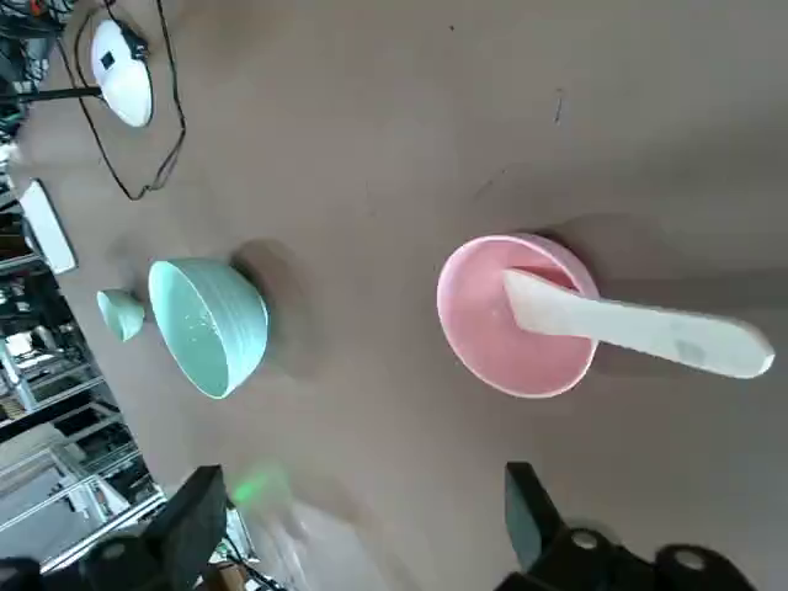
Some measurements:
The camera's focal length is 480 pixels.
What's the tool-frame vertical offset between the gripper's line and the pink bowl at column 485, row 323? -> Up 0.008 meters
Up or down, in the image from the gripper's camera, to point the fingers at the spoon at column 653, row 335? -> Up
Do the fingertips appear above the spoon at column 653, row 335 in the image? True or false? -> False
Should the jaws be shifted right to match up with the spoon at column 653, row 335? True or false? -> True
